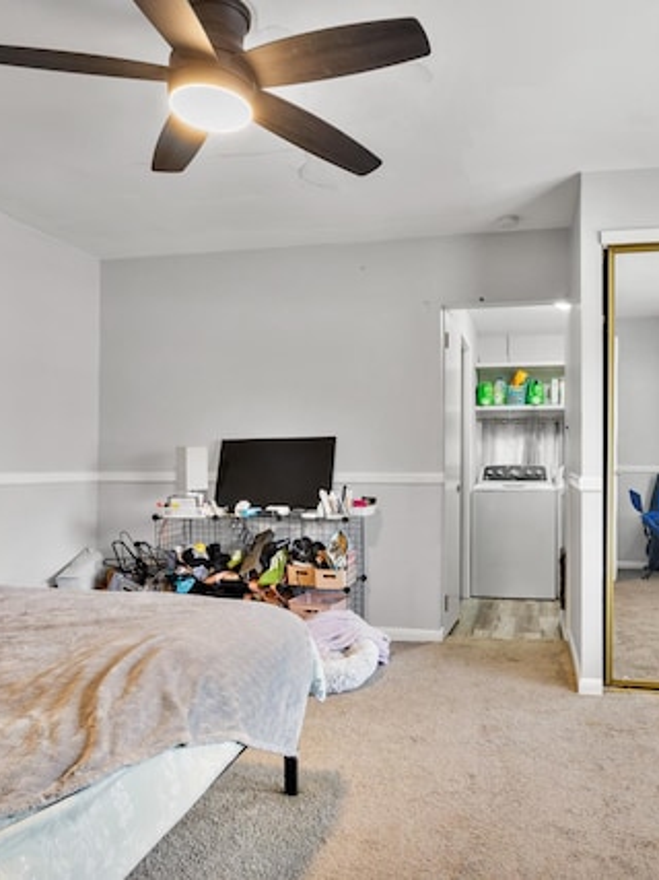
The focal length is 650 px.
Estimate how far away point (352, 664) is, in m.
3.18
